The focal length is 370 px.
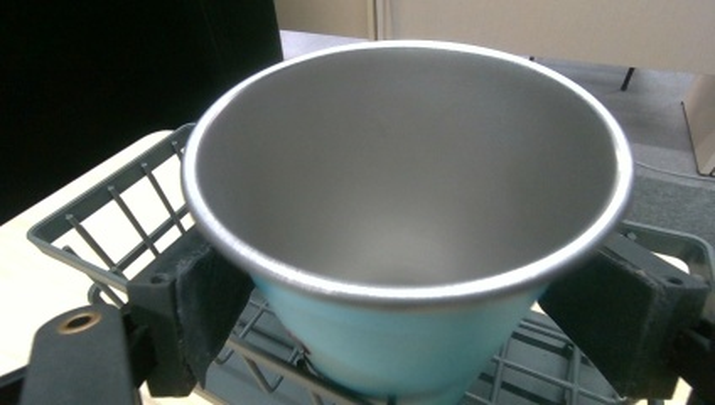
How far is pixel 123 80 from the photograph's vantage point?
86.0 centimetres

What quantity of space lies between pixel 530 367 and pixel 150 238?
21.5 cm

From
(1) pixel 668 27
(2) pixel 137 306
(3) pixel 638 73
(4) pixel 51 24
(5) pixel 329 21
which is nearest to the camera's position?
(2) pixel 137 306

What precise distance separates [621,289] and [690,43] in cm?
137.7

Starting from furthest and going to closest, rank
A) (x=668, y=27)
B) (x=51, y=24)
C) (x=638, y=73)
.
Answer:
(x=638, y=73), (x=668, y=27), (x=51, y=24)

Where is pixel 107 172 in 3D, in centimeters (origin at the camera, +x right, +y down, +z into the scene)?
(-24.6, -2.9, 35.8)

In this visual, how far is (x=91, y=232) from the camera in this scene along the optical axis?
296 mm

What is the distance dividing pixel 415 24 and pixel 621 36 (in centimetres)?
64.2

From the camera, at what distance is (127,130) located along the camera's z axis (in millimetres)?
901

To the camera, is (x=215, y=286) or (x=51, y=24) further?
(x=51, y=24)

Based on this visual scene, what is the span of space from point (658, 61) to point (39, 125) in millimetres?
1613

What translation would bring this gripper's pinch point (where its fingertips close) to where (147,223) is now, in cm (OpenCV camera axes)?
(-18.0, 1.1, 18.7)

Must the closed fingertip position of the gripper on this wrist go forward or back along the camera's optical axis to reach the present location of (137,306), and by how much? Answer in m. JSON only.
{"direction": "back", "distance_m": 0.046}

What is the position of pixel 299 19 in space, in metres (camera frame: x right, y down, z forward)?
(-0.219, -0.694, 1.388)

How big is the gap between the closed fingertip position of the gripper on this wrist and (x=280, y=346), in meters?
0.125

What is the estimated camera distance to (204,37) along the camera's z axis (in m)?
1.003

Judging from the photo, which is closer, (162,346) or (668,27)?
(162,346)

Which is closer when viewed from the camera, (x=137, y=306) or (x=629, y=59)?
(x=137, y=306)

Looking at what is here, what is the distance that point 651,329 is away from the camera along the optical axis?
65mm

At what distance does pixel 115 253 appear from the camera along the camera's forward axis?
0.906ft

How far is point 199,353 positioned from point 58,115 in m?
0.938

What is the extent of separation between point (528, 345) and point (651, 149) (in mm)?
1564

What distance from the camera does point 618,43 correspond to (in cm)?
110.9

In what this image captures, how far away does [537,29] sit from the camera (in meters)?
1.187

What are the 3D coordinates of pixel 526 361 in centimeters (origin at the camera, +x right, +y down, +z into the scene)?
(8.7, 8.2, 18.6)

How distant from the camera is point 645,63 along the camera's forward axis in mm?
1114

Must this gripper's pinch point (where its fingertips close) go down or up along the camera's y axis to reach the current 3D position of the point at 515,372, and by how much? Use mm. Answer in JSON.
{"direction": "down", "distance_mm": 77}
